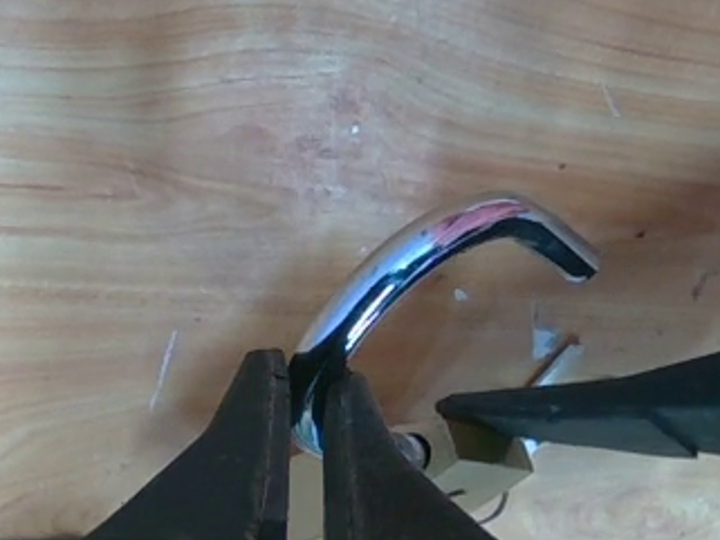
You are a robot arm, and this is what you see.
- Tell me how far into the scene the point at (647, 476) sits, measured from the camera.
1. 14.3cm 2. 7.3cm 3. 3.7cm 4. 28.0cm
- 4
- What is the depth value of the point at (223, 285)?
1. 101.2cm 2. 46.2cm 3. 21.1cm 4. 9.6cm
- 3
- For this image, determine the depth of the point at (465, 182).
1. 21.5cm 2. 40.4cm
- 1
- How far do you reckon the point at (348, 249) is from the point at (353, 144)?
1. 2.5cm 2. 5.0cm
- 1
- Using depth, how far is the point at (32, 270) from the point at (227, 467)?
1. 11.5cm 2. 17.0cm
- 1
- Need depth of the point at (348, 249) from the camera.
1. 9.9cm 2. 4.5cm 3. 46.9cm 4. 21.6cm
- 4
